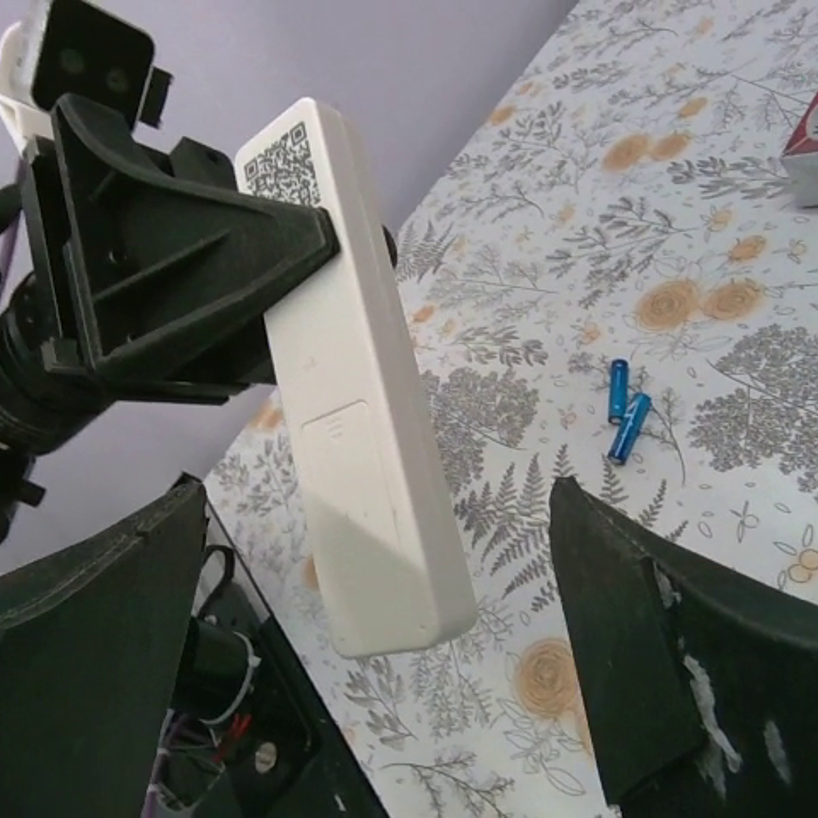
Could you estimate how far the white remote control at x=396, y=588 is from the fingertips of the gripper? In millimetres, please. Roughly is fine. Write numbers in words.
Twenty-three millimetres
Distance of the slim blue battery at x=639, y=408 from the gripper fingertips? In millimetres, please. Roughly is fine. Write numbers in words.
Two hundred seventy-seven millimetres
